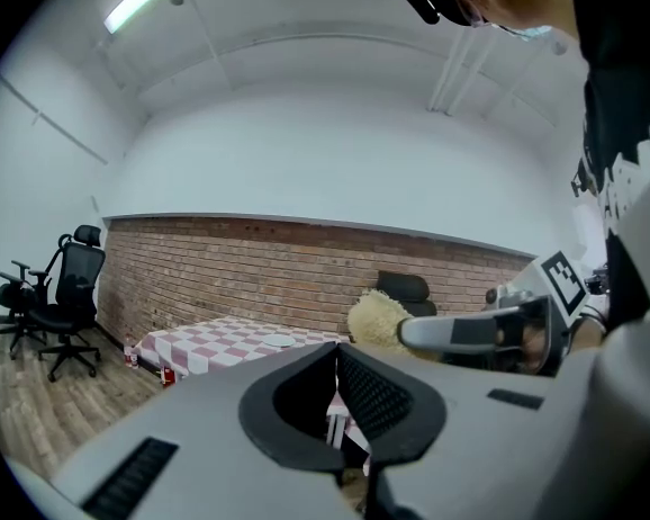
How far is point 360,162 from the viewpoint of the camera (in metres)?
1.05

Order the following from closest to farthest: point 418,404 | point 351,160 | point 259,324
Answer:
point 418,404 → point 259,324 → point 351,160

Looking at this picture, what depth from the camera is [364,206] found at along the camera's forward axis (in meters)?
1.00

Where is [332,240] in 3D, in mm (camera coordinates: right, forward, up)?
(48, 1118, 131)

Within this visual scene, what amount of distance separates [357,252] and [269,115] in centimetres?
141.7

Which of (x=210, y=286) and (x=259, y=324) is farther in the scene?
(x=210, y=286)

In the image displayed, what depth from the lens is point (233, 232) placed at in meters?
1.17

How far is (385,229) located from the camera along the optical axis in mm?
1013

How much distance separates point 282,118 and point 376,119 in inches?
30.63

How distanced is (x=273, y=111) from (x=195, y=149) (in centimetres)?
79.4

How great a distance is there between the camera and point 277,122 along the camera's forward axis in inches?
46.12

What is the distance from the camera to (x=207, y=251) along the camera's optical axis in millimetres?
1152

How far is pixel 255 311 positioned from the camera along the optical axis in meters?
1.06

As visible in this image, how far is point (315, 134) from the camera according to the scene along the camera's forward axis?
3.669ft

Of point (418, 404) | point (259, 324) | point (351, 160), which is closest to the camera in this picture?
point (418, 404)

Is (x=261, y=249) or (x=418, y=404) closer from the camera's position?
(x=418, y=404)

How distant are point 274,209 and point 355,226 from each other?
1.700 ft

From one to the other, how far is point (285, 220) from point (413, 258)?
2.931 ft

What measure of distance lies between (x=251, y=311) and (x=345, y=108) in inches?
69.54

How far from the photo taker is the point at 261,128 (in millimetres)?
1168

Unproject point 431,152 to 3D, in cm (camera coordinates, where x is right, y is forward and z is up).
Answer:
(81.7, 104.9, 84.4)

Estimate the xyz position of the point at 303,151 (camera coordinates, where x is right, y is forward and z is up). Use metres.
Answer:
(-0.164, 1.095, 0.778)
